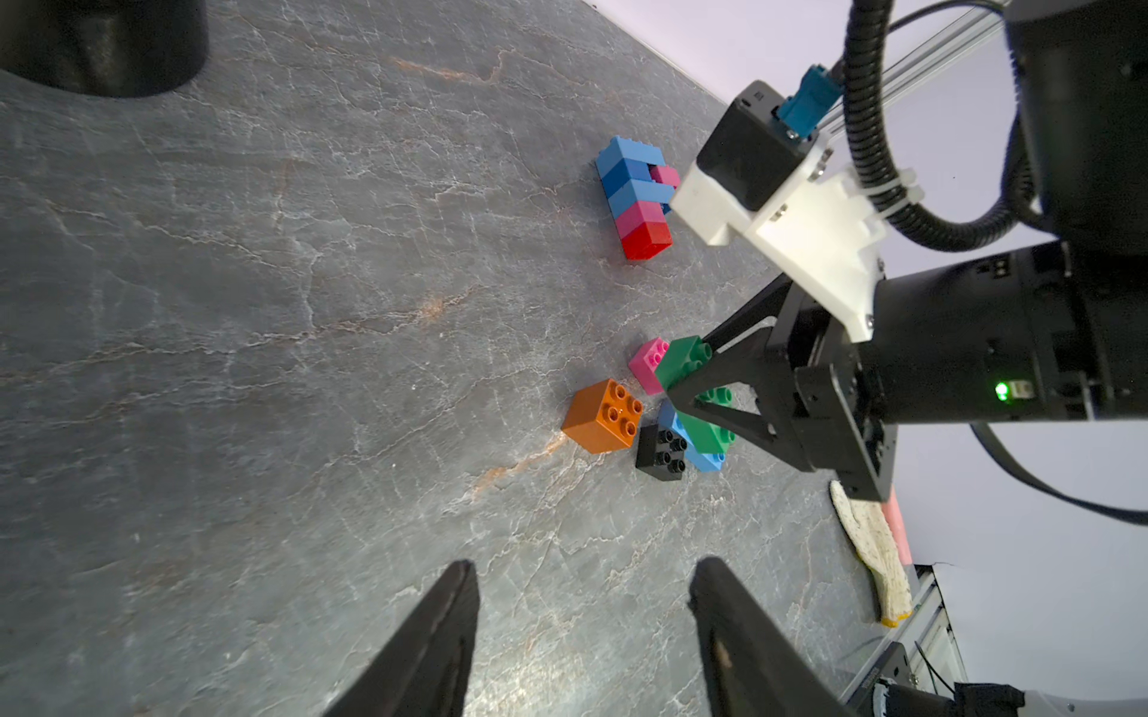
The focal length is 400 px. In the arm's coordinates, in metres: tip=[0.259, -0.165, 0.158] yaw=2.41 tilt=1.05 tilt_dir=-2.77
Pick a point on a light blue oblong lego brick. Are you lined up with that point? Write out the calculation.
Light blue oblong lego brick: at (640, 190)
Going straight down, the gripper lands at: (400, 561)
Offset right in the image ≈ 0.144 m
Offset up in the image ≈ 0.276 m
Image right, in the arm's axes = (cos(yaw), sin(yaw)) = (cos(2.41), sin(2.41)) = (-0.744, 0.668)
Image up, in the arm's axes = (-sin(yaw), cos(yaw)) = (-0.668, -0.744)
Move = offset right × image right + offset up × image up = 0.144 × (-0.744, 0.668) + 0.276 × (-0.668, -0.744) = (-0.292, -0.109) m
New position = tip + move = (0.259, -0.165) + (-0.292, -0.109) = (-0.033, -0.274) m
Distance to move = √((-0.292)² + (-0.109)²) = 0.312 m
Lined up (within 0.02 m)? 0.312 ≥ 0.02, so no
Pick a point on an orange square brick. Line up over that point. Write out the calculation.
Orange square brick: at (603, 414)
Going straight down, the gripper lands at: (400, 561)
Offset right in the image ≈ 0.099 m
Offset up in the image ≈ 0.078 m
Image right, in the arm's axes = (cos(yaw), sin(yaw)) = (cos(2.41), sin(2.41)) = (-0.744, 0.668)
Image up, in the arm's axes = (-sin(yaw), cos(yaw)) = (-0.668, -0.744)
Move = offset right × image right + offset up × image up = 0.099 × (-0.744, 0.668) + 0.078 × (-0.668, -0.744) = (-0.126, 0.008) m
New position = tip + move = (0.259, -0.165) + (-0.126, 0.008) = (0.133, -0.157) m
Distance to move = √((-0.126)² + 0.008²) = 0.126 m
Lined up before moving (within 0.02 m)? 0.126 ≥ 0.02, so no
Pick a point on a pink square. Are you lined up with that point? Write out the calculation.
Pink square: at (643, 364)
Going straight down, the gripper lands at: (400, 561)
Offset right in the image ≈ 0.160 m
Offset up in the image ≈ 0.132 m
Image right, in the arm's axes = (cos(yaw), sin(yaw)) = (cos(2.41), sin(2.41)) = (-0.744, 0.668)
Image up, in the arm's axes = (-sin(yaw), cos(yaw)) = (-0.668, -0.744)
Move = offset right × image right + offset up × image up = 0.160 × (-0.744, 0.668) + 0.132 × (-0.668, -0.744) = (-0.207, 0.009) m
New position = tip + move = (0.259, -0.165) + (-0.207, 0.009) = (0.052, -0.156) m
Distance to move = √((-0.207)² + 0.009²) = 0.207 m
Lined up (within 0.02 m)? 0.207 ≥ 0.02, so no
